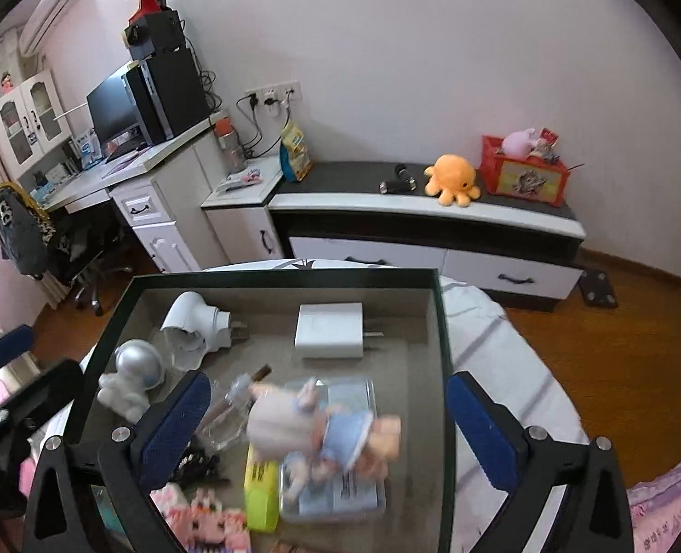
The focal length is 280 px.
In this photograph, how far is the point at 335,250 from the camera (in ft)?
3.554

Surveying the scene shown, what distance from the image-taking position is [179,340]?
211 millimetres

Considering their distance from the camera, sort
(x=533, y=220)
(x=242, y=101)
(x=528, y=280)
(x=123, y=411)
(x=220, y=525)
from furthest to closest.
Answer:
(x=242, y=101)
(x=528, y=280)
(x=533, y=220)
(x=123, y=411)
(x=220, y=525)

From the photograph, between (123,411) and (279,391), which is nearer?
(279,391)

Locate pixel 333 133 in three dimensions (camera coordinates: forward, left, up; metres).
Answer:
(1.092, 0.023, 0.608)

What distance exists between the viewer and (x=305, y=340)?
0.201 metres

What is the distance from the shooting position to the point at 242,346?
22.6cm

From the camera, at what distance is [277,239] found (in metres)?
1.094

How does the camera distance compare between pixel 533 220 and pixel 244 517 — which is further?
pixel 533 220

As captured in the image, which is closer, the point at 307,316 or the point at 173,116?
the point at 307,316

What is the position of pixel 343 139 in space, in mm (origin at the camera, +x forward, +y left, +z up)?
(1108, -19, 581)

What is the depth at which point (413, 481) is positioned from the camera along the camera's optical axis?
0.140 m

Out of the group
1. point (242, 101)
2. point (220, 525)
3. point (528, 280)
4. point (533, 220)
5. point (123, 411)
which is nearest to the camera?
point (220, 525)

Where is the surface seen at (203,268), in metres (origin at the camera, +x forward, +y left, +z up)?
(1.104, 0.576, 0.041)

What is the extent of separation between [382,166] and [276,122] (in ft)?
1.630

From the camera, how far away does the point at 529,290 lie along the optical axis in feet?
3.123

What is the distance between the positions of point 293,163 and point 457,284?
3.136 ft

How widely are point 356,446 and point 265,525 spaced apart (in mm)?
87

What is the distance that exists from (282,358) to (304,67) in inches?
44.42

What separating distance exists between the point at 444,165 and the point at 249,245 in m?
0.821

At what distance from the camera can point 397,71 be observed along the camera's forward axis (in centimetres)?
84.6

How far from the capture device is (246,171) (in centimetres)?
113.6

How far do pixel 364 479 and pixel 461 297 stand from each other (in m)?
0.176
